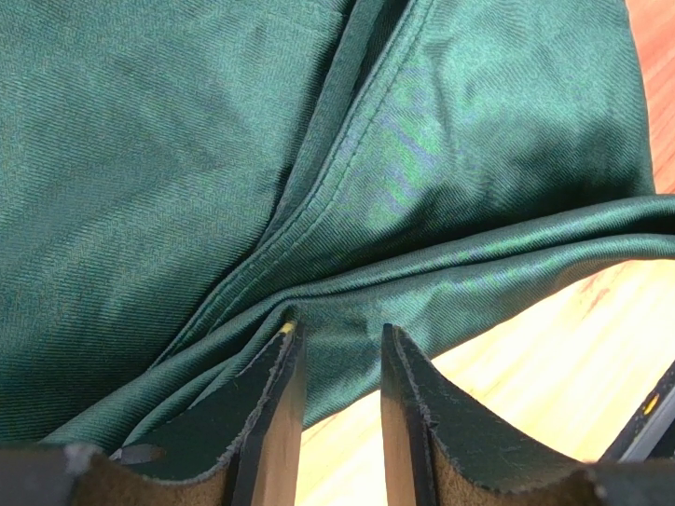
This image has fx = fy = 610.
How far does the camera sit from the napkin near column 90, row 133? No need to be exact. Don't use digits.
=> thirteen centimetres
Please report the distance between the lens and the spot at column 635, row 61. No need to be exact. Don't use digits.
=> twenty-one centimetres
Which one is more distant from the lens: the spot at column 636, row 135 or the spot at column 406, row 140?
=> the spot at column 636, row 135
